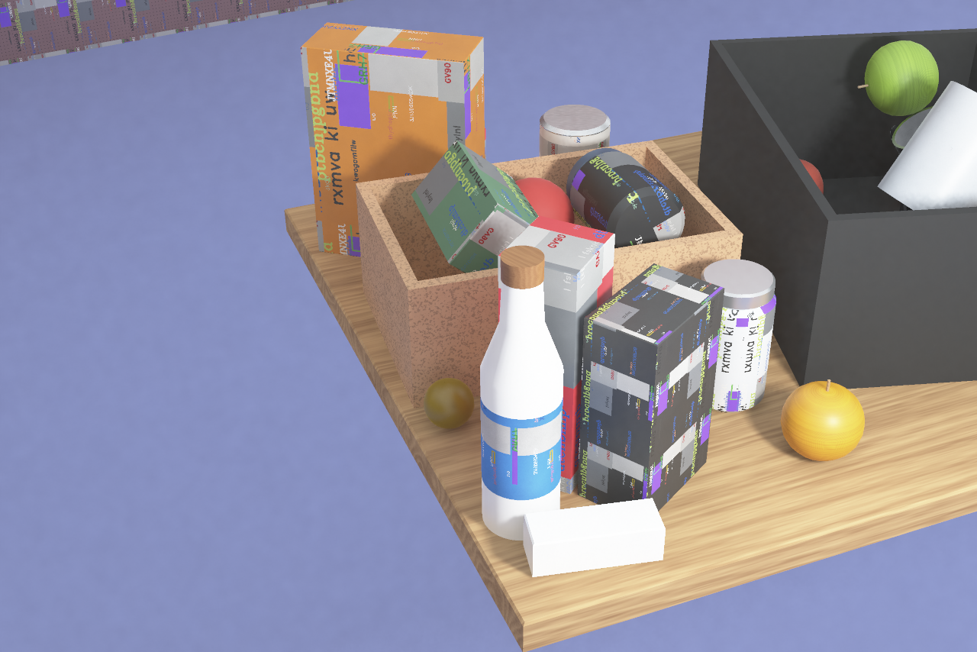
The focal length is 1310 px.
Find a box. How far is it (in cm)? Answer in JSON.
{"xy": [384, 113], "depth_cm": 125.2}
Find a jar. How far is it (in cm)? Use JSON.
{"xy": [743, 332], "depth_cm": 107.1}
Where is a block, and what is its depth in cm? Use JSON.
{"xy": [593, 537], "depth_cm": 94.7}
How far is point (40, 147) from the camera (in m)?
3.586
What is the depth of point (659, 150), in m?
1.281
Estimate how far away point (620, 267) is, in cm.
111.9
